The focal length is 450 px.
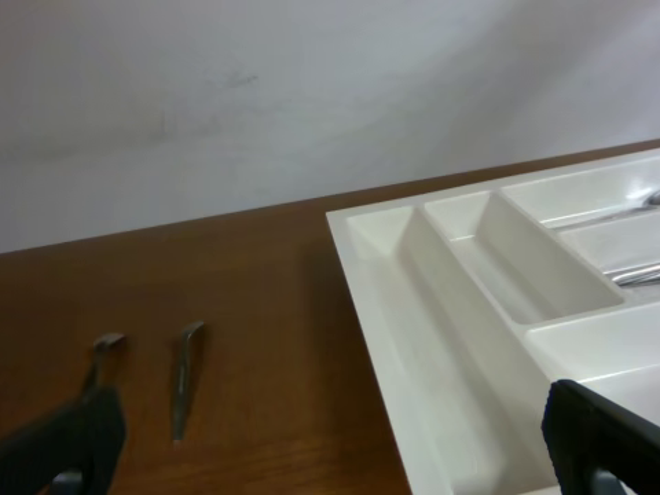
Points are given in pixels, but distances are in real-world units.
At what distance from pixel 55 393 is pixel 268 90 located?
0.39 metres

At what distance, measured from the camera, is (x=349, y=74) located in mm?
546

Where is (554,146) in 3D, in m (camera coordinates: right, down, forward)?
(0.316, -0.142, 0.619)

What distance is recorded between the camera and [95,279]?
19.81 inches

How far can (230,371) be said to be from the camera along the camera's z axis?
346mm

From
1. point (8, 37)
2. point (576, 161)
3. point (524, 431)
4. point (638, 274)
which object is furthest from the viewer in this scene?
point (576, 161)

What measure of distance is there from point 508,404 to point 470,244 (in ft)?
0.68

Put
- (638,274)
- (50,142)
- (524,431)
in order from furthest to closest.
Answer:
(50,142) → (638,274) → (524,431)

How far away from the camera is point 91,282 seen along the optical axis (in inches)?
19.63

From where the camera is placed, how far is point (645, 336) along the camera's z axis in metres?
0.28

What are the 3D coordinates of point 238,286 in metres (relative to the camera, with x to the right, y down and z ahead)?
(-0.091, 0.039, 0.448)

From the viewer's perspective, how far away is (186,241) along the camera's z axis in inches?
21.77

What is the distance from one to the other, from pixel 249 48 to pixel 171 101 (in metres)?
0.11

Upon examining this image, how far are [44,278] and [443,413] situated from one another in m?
0.48

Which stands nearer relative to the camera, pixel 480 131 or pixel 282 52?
pixel 282 52

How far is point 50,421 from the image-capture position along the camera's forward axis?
75 mm

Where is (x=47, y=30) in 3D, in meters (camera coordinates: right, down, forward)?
(-0.310, -0.238, 0.491)

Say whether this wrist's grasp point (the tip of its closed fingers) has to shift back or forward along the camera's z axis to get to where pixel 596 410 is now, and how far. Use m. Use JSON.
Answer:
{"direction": "back", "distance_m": 0.018}

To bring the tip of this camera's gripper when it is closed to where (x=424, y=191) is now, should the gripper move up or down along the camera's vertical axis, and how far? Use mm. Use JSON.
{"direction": "up", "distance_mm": 107}

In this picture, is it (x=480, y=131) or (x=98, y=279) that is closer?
(x=98, y=279)

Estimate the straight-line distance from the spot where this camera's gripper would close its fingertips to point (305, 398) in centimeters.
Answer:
23.0

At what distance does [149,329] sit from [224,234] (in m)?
0.17

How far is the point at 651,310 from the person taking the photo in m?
0.27

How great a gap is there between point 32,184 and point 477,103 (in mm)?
578

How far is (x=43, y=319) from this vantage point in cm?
44.9

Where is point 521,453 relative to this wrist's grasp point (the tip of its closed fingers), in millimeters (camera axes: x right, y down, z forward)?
(110, 85, 158)
